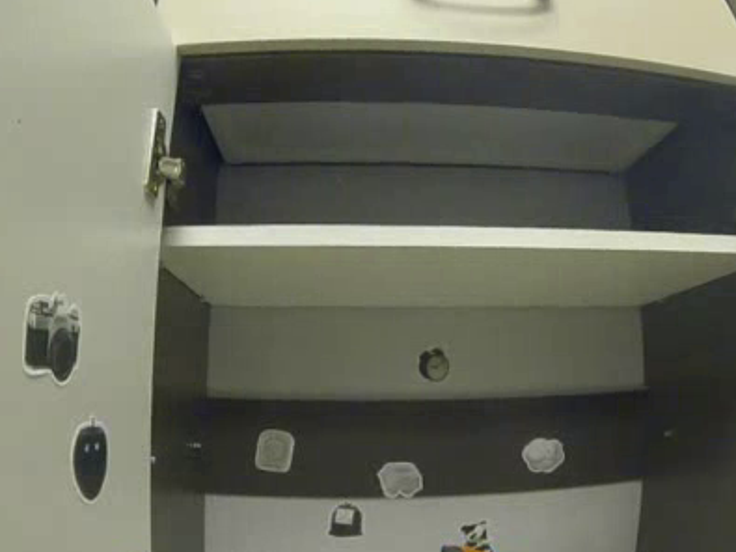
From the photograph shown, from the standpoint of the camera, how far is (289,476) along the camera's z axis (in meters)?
0.496

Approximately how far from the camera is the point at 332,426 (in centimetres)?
50.2

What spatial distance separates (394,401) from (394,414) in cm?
1.3

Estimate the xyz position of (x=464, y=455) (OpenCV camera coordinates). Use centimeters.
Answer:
(8.7, 17.5, 49.1)

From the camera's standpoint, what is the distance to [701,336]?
0.401 meters

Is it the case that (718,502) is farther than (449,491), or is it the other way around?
(449,491)

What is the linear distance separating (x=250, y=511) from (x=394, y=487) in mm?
132

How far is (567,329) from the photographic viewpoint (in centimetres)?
49.9

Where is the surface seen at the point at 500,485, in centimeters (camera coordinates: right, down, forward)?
(12.0, 20.5, 48.3)

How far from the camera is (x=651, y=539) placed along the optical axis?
17.04 inches

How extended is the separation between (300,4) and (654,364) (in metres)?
0.423

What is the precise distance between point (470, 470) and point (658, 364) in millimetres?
193

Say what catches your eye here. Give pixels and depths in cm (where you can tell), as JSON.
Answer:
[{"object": "shoe cabinet", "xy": [440, 357], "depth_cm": 50.6}, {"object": "pale shelf", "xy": [459, 263]}]

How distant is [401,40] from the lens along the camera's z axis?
34.2 centimetres

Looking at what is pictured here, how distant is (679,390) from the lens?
0.428 meters

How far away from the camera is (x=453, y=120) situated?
1.459 feet
